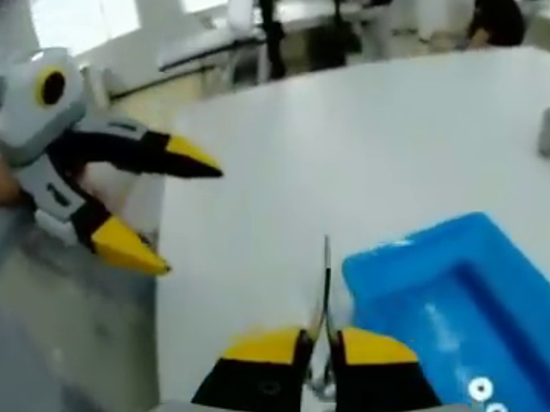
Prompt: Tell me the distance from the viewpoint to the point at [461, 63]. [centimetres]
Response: 66.9 cm.

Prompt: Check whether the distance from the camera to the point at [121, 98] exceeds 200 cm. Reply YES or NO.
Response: YES.

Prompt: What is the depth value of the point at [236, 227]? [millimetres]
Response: 350 mm.

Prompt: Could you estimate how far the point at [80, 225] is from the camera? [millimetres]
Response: 165 mm.

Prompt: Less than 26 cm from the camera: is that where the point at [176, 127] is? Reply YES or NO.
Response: NO.

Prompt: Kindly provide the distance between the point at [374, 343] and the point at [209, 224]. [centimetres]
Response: 29.1 cm.

